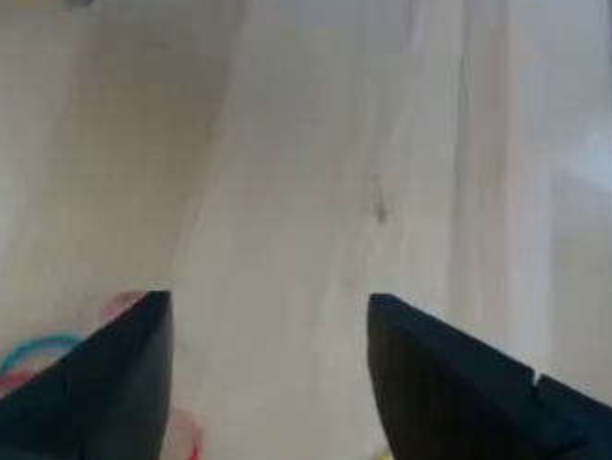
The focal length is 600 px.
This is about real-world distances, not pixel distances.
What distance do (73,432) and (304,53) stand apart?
0.182 m

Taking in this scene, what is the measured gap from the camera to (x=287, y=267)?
7.37 inches

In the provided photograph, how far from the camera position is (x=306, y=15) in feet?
0.736

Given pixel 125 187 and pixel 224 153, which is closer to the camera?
pixel 125 187

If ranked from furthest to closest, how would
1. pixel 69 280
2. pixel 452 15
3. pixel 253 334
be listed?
pixel 452 15 → pixel 253 334 → pixel 69 280

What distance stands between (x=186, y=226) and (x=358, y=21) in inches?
4.50

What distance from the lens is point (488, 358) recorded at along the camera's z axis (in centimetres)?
8.4

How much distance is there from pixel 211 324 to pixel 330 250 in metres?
0.049

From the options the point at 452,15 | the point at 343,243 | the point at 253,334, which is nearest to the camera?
the point at 253,334

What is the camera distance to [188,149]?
0.183 metres

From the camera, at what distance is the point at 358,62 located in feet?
0.753

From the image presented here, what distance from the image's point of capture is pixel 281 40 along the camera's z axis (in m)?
0.215

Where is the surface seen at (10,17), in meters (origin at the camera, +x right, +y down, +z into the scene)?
(-0.088, -0.063, 0.165)

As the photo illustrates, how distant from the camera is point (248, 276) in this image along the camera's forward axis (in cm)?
18.0

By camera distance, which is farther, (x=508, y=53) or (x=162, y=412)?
(x=508, y=53)

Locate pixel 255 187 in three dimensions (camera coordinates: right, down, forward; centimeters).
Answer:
(-1.6, -1.4, 19.1)

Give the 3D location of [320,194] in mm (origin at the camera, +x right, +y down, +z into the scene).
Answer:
(4, -12, 202)

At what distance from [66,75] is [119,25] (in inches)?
1.06

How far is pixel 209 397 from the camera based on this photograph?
16.2 centimetres

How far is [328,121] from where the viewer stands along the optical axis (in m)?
0.214

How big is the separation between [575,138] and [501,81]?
4.2 cm

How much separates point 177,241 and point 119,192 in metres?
0.022
